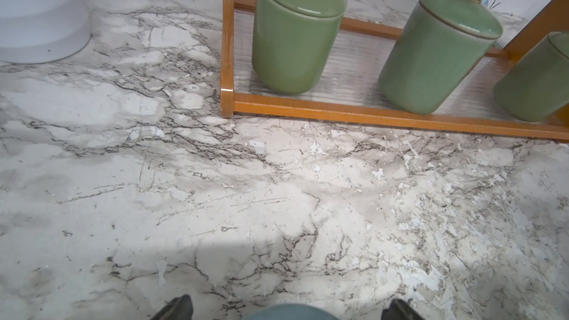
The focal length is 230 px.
Suppose a lens blur is added that grows stronger with distance from the camera. Which of the yellow-green canister at pixel (530,100) or the green canister at pixel (301,3) would be more blurred? the yellow-green canister
If a vertical line through the gripper splits the frame and I delete the piece lacking the yellow-green canister at pixel (530,100), is it the left or right piece that gets deleted? left
Would a right-to-left scan of this photo reach the green canister at pixel (301,3) before the yellow-green canister at pixel (530,100)? no
With view-space z negative in front of the camera, would the green canister at pixel (301,3) or the yellow-green canister at pixel (530,100) have a z of smaller magnitude? Answer the green canister at pixel (301,3) or the yellow-green canister at pixel (530,100). the green canister
